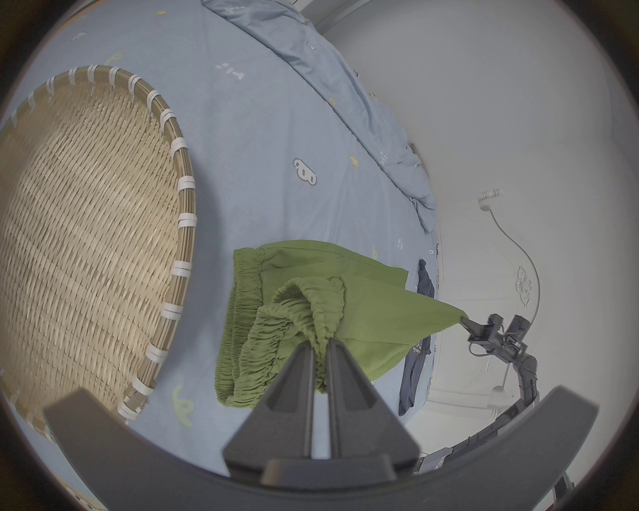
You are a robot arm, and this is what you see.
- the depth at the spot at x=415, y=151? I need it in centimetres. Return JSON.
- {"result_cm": 118.9}
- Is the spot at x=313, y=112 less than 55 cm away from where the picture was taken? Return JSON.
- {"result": true}
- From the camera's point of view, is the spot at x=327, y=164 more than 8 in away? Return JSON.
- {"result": true}
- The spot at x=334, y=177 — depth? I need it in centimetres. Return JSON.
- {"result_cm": 32.3}
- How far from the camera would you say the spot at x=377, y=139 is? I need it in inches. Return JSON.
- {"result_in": 18.5}
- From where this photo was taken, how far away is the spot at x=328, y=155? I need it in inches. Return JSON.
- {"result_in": 12.6}
